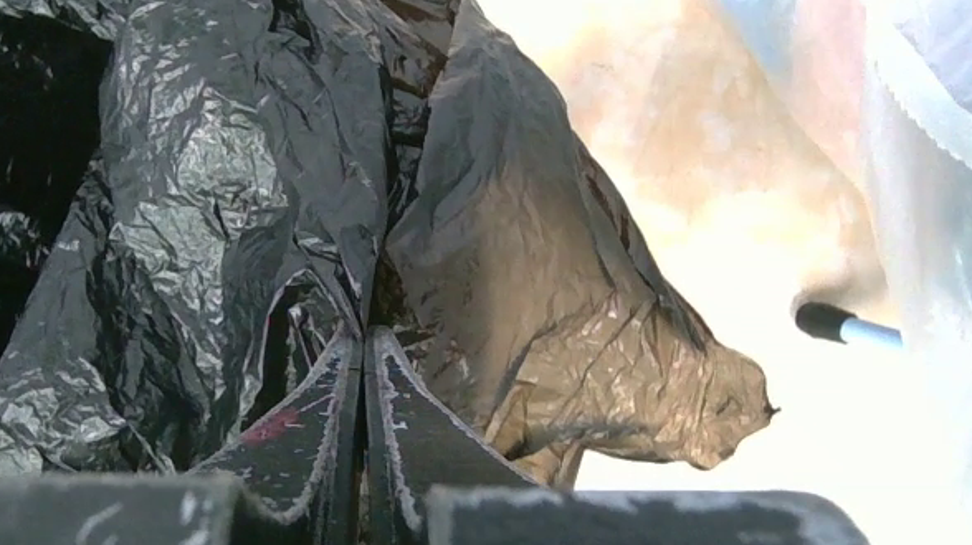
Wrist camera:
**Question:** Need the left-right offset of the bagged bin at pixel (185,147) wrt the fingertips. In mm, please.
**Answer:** Should be 44 mm left.

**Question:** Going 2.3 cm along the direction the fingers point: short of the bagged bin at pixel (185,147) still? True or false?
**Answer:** true

